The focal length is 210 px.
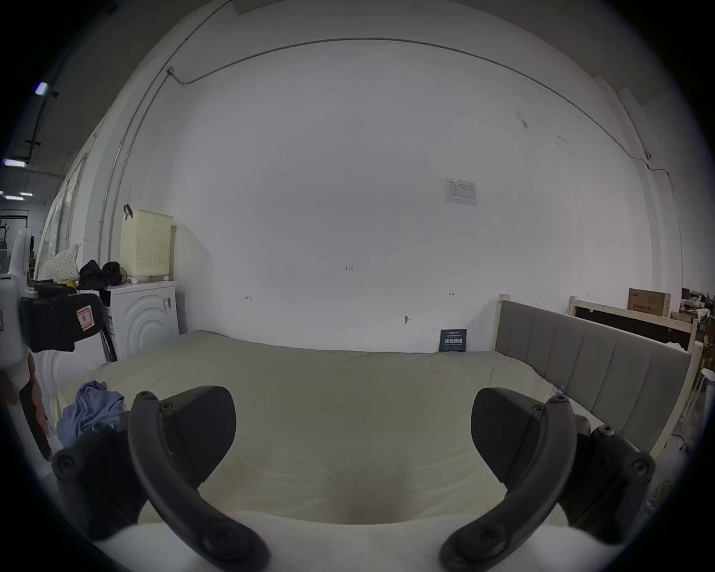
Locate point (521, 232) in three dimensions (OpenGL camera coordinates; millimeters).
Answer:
(1115, 370, -1131)

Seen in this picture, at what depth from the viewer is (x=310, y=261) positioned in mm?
1197

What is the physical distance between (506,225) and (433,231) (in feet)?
1.787

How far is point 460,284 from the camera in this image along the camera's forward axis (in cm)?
117.3

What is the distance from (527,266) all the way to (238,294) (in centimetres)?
195.0

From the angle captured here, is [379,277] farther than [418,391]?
Yes

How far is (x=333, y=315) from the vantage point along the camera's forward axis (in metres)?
1.210

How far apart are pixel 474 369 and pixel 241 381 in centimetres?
102.4

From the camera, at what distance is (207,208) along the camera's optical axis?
47.36 inches

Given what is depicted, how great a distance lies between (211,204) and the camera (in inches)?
47.23

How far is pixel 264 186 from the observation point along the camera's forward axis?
1.176m

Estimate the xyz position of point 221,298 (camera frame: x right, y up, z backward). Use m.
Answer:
(-0.919, -0.078, -1.240)

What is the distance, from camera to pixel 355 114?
1116 millimetres

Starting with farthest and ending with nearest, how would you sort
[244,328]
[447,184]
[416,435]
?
[244,328] → [447,184] → [416,435]

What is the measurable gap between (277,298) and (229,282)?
373 millimetres

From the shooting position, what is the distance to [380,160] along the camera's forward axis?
3.739ft

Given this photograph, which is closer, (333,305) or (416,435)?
(416,435)

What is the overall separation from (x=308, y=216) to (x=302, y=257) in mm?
240

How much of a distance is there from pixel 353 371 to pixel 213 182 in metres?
1.568

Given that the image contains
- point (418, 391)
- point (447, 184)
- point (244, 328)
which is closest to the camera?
point (418, 391)

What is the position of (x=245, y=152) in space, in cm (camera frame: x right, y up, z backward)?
(-79.1, 94.2, -116.1)

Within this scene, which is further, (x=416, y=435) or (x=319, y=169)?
(x=319, y=169)

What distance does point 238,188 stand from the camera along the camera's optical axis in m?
1.183
